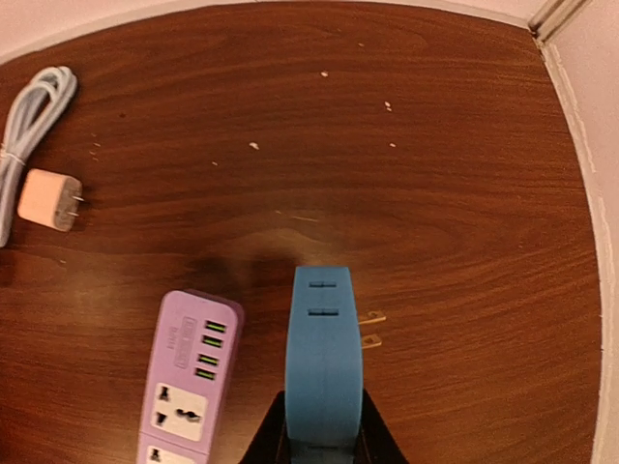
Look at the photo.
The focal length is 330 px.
Which has the larger distance to the camera, the blue plug adapter at (326, 358) or the point at (318, 32)? Format: JSON
=> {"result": "point at (318, 32)"}
how far apart the blue plug adapter at (326, 358) and the point at (318, 32)
(in centimetres) Format: JSON
=> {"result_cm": 28.3}
does the point at (529, 28) exceed 50 centimeters in distance from the camera
Format: JSON
=> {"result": false}
Is distance camera to the point at (280, 322) smaller than 11 centimeters? Format: JSON
=> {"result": false}
